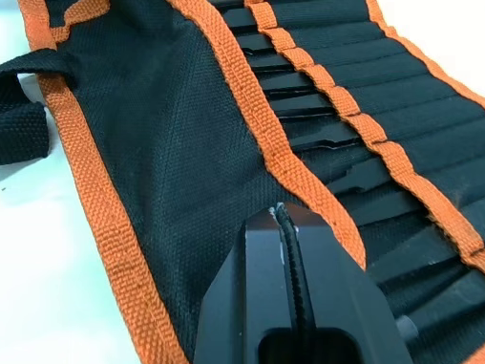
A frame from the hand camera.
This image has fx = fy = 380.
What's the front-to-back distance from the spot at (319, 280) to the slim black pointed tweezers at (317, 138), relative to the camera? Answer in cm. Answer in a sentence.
That's about 6.9 cm.

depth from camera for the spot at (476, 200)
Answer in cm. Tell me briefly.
Somewhere near 12.6 cm.

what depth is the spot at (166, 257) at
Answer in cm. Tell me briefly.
Somewhere near 9.7 cm.

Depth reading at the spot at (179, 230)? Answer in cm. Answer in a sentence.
I'd say 10.2 cm.

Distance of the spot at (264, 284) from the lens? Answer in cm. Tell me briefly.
Looks like 6.4 cm.

